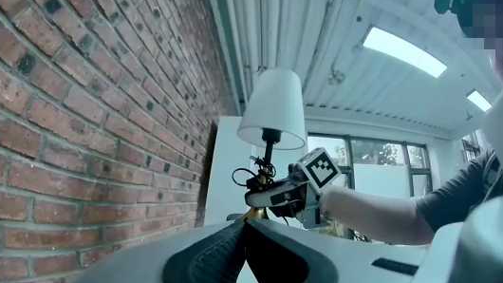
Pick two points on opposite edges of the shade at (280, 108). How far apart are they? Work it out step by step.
True size ≈ 12.0 cm
Edges: (248, 103), (303, 113)
Size in the image = √((303 − 248)² + (113 − 103)²) = 56 px
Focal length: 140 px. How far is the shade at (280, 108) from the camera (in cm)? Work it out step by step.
Distance = focal length × true size ÷ size in the image = 140 × 12.0 ÷ 56 = 30.0 cm
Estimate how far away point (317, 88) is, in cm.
192.0
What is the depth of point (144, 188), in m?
0.438
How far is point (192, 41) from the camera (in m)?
0.635
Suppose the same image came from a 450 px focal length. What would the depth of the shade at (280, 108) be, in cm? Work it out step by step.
Distance = focal length × true size ÷ size in the image = 450 × 12.0 ÷ 56 = 96.4 cm
